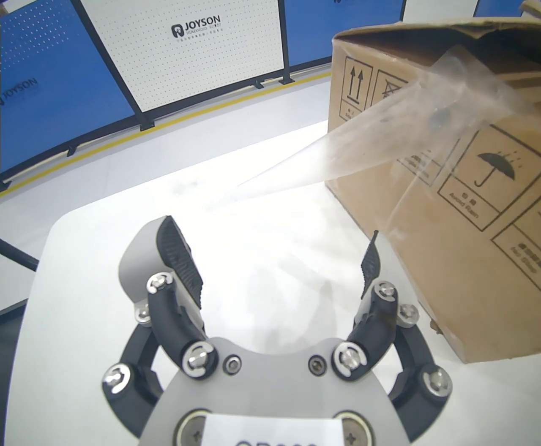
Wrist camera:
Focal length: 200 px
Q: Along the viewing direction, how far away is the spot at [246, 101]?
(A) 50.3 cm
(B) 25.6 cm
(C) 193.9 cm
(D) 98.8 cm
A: (C) 193.9 cm
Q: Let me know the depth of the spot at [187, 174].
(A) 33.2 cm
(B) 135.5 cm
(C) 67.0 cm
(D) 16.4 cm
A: (A) 33.2 cm
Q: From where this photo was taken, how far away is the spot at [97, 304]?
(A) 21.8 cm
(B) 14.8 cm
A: (A) 21.8 cm
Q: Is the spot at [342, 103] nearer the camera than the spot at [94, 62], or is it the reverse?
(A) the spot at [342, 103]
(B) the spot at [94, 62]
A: (A) the spot at [342, 103]
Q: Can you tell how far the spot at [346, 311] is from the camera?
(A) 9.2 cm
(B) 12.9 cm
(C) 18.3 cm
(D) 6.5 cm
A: (C) 18.3 cm
